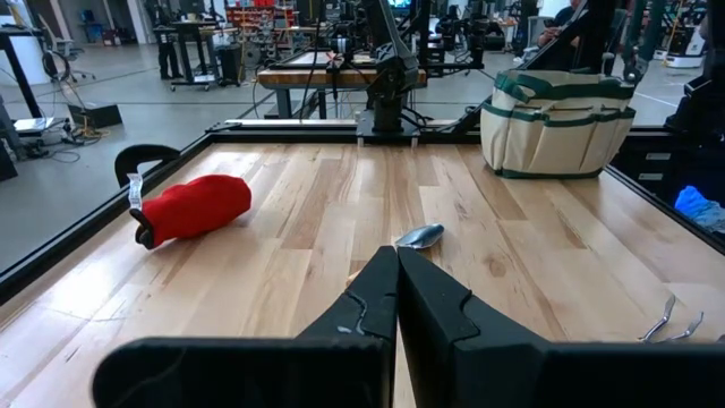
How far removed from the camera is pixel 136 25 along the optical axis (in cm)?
482.4

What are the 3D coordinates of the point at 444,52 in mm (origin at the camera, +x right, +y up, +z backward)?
(577, 1127, -2652)

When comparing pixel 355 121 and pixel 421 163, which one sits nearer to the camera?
pixel 421 163

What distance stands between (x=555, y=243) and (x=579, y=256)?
3.1cm

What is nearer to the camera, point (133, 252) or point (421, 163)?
point (133, 252)

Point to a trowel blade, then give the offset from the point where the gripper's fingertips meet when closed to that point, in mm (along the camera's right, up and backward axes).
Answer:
(419, 237), offset (51, -14, -303)

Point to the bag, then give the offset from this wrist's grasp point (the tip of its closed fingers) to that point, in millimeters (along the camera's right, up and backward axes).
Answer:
(554,122), offset (262, 141, -415)

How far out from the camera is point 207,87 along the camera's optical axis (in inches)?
173.28

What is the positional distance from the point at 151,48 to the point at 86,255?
5883 millimetres

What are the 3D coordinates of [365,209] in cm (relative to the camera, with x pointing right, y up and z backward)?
(0.0, -0.2, -50.7)

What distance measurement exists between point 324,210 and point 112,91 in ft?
15.923

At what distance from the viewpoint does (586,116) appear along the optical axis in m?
0.521

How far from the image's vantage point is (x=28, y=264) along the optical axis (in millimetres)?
372

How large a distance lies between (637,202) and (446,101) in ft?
8.057

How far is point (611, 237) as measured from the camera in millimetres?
436

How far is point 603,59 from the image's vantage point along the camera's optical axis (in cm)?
65.9

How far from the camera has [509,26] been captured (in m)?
3.212

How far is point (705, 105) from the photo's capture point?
2.289 ft

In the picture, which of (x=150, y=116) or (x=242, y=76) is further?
(x=242, y=76)
